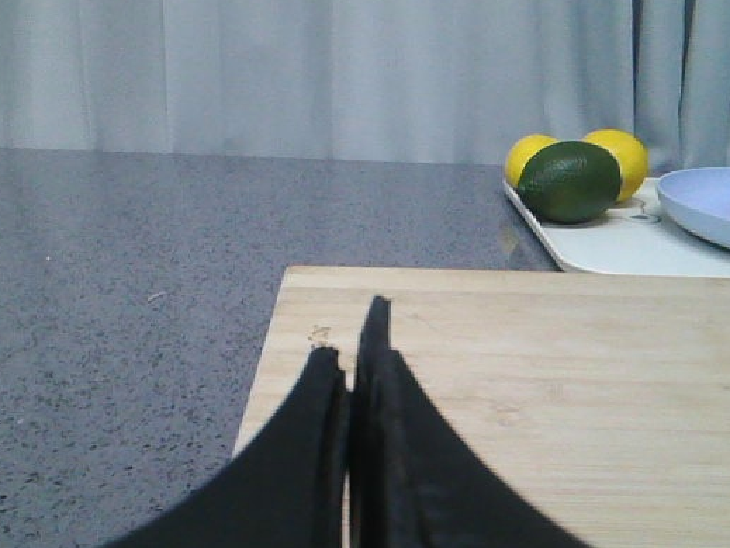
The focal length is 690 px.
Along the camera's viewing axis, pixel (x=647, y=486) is 9.5 inches out.
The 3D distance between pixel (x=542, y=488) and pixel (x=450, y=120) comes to 22.8 inches.
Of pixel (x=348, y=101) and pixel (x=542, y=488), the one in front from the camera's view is pixel (x=542, y=488).
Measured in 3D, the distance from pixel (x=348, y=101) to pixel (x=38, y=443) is 21.6 inches.
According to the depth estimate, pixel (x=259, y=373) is 11.9 inches from the camera.
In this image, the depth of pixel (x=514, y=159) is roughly 24.5 inches.
